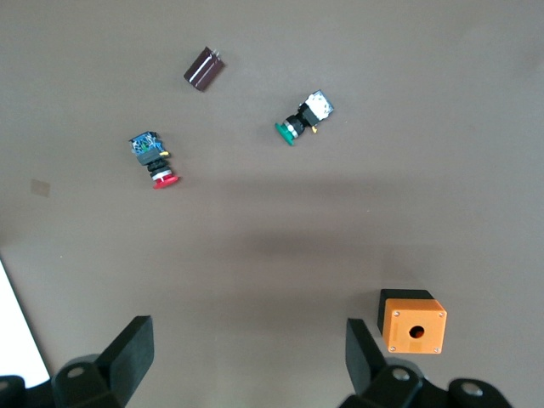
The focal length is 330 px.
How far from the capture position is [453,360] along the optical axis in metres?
0.554

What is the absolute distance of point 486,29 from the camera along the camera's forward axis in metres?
0.429

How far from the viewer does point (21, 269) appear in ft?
1.796

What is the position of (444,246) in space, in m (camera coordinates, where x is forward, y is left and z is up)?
(0.505, -0.263, -0.063)

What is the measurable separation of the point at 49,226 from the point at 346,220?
47.3cm

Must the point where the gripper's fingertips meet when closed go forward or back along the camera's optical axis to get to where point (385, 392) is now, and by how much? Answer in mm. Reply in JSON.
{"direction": "back", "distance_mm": 67}

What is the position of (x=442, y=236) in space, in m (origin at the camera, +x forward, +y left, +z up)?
(0.501, -0.257, -0.048)

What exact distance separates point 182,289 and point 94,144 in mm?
265

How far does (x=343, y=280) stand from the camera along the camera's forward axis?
20.72 inches

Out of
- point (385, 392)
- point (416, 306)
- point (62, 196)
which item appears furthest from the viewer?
point (62, 196)

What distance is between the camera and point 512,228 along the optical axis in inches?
19.41

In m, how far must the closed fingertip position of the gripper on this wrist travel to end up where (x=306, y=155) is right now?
0.348

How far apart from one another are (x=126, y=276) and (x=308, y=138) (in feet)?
1.214

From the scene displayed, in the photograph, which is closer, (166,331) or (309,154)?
(309,154)

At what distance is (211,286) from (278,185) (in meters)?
0.201

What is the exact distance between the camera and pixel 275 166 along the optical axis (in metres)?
0.486

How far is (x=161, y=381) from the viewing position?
591 millimetres

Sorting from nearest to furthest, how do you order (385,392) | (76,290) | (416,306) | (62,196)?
(385,392) < (416,306) < (62,196) < (76,290)

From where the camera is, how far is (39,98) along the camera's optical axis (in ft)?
1.567

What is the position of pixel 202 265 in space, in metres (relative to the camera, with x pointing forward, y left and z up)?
(0.531, 0.115, -0.097)

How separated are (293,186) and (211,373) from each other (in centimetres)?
36.8

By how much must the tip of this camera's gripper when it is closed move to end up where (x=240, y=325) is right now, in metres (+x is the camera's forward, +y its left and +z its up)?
(0.391, 0.047, -0.143)

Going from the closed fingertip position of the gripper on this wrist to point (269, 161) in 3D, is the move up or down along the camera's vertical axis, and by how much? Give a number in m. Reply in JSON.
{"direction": "up", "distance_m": 0.125}

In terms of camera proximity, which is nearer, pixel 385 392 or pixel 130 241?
pixel 385 392

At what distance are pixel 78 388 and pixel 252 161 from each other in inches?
16.00

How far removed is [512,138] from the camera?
461 millimetres

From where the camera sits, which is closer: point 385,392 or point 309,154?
point 385,392
